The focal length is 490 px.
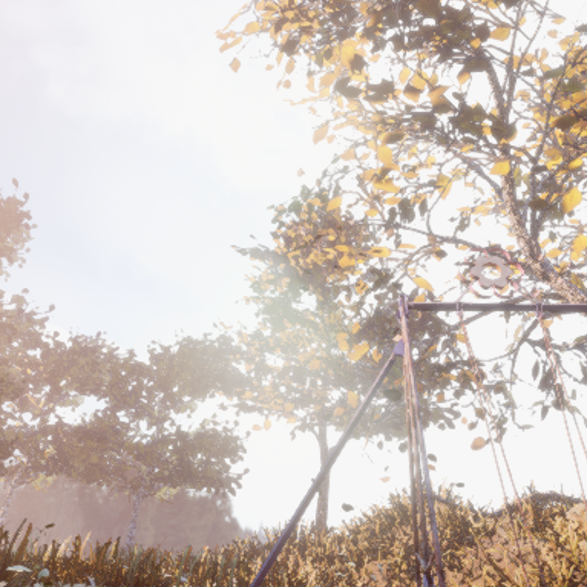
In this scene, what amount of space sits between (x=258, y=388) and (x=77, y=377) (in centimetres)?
1905

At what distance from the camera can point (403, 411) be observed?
44039 millimetres

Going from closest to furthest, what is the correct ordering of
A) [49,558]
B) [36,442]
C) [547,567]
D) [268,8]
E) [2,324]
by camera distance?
[49,558] → [547,567] → [268,8] → [2,324] → [36,442]

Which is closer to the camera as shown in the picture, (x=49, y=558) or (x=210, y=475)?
(x=49, y=558)

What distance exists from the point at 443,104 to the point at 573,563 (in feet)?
51.9

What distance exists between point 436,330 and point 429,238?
82.3 ft

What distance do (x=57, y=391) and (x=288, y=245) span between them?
26.6 meters

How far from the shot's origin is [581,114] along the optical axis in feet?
58.2

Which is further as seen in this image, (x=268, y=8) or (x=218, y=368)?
(x=218, y=368)

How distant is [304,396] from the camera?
40.3 meters

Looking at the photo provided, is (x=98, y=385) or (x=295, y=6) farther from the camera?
(x=98, y=385)

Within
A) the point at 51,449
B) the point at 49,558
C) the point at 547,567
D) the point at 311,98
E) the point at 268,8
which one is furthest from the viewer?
the point at 51,449

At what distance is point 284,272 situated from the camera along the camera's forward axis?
49674mm

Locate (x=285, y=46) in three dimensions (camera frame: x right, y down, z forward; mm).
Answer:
(-362, -10422, 19384)

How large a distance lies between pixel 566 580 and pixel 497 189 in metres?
16.1

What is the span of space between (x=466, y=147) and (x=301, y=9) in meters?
9.20

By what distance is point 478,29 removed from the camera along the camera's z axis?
62.0 ft

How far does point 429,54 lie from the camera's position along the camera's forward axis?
67.4ft

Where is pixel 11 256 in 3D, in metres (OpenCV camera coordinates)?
(-25.87, -3.56, 43.04)

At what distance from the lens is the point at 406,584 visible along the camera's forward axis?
18.4 m

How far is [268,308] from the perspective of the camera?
128ft

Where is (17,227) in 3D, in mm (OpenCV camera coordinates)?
(-24449, -5994, 41293)

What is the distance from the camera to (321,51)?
69.0 feet
